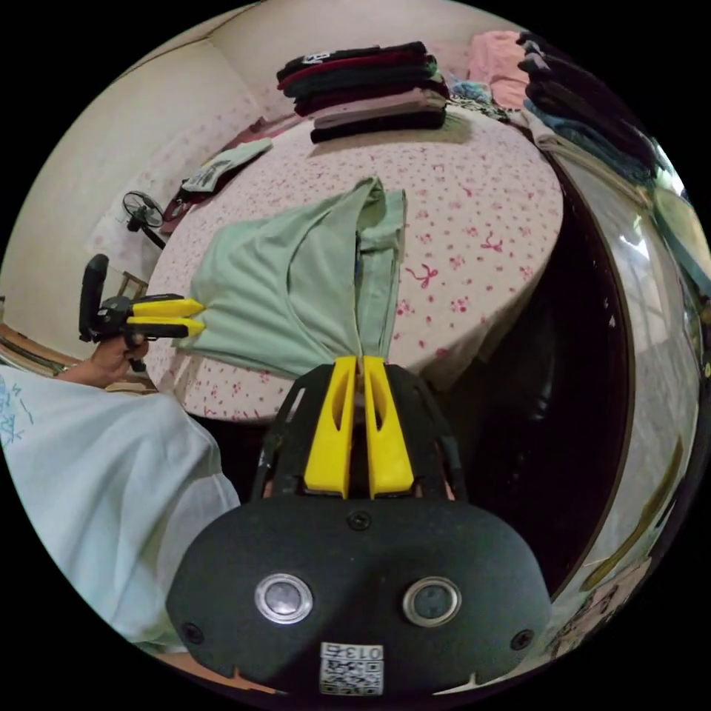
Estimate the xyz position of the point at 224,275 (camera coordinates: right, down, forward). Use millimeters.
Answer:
(-196, -129, 258)

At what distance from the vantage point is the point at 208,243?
14.95 inches

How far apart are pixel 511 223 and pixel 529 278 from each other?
86 mm

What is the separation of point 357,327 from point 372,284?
0.161ft

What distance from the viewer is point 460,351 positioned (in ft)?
0.591

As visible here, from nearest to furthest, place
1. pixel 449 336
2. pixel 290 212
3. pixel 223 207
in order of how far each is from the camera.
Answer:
pixel 449 336 < pixel 290 212 < pixel 223 207

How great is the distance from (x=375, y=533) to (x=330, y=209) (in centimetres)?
31.5

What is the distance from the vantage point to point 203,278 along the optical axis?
0.275m

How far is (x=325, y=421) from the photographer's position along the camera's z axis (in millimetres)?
79

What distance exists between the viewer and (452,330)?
17.3 cm

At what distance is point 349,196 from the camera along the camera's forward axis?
225 mm

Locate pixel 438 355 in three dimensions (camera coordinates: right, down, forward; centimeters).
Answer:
(7.1, -0.5, 17.3)

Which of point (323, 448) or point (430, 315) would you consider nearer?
point (323, 448)

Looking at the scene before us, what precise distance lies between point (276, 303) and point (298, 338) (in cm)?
5.5

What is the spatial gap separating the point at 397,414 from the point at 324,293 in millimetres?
160

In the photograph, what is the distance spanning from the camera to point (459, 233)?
194 millimetres

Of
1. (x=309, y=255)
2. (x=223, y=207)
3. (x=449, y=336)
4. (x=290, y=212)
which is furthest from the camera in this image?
(x=223, y=207)

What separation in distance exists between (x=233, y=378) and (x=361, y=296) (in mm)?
185

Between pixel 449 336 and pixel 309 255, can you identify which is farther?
pixel 309 255

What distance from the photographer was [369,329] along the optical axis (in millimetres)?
187

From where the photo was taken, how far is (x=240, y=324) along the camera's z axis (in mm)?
235

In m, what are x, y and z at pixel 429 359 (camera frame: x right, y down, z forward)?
(0.064, -0.002, 0.175)

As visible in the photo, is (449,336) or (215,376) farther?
(215,376)
